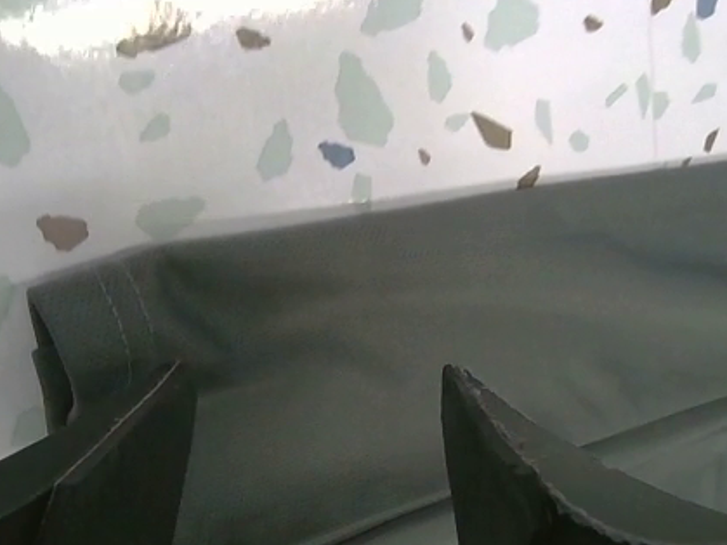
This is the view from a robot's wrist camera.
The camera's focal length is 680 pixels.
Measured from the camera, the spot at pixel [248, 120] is 17.2 cm away.
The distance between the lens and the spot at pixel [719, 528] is 6.5 cm.
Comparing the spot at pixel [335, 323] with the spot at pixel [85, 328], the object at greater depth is the spot at pixel [335, 323].
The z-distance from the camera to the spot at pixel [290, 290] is 18.5 cm.
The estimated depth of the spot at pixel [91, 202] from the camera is 15.8 cm.
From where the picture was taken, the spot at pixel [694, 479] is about 29.8 cm away.
